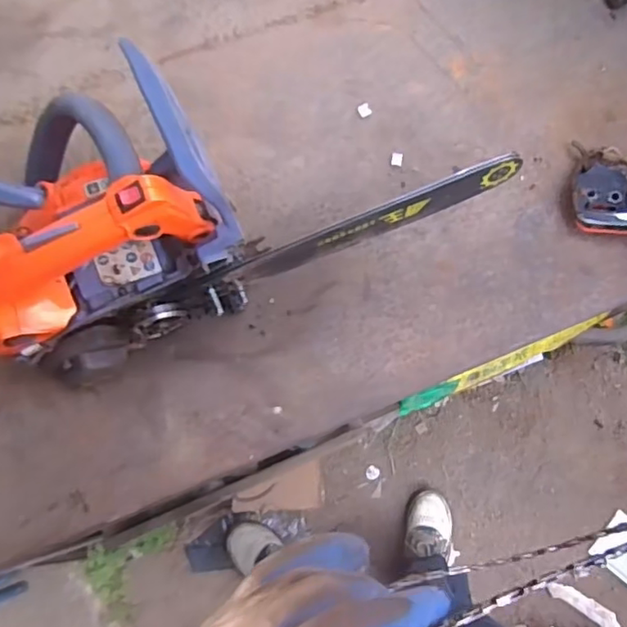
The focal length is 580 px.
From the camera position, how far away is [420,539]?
1.235 m

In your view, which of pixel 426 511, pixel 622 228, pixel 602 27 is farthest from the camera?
pixel 426 511

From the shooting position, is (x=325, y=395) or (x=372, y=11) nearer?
(x=325, y=395)

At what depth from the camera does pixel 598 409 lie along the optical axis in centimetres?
132.2

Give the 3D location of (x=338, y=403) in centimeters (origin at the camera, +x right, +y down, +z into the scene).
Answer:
(2.8, 9.2, 57.1)

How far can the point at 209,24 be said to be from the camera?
0.661 meters

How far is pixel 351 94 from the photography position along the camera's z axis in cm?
62.9

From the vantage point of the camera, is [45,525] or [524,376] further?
[524,376]

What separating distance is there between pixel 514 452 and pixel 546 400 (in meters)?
0.150

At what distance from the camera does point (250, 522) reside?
1328mm

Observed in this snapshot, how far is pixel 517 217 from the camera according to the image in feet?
1.931

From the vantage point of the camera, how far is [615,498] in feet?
4.228

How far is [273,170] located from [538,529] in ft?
3.643

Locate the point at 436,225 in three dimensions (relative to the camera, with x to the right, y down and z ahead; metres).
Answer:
(0.131, -0.089, 0.595)

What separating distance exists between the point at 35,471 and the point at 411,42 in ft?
1.882

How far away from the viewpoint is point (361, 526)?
4.399 feet

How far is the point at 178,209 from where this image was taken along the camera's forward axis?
0.439 m

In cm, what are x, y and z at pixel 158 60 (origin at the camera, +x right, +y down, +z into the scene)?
(-15.0, -25.3, 65.4)

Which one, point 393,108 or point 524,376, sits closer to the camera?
point 393,108

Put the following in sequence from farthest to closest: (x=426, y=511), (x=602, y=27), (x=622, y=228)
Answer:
(x=426, y=511) > (x=602, y=27) > (x=622, y=228)

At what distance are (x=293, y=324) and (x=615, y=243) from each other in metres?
0.342

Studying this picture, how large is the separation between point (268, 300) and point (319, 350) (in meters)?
0.071

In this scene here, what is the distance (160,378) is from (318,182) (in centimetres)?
25.1
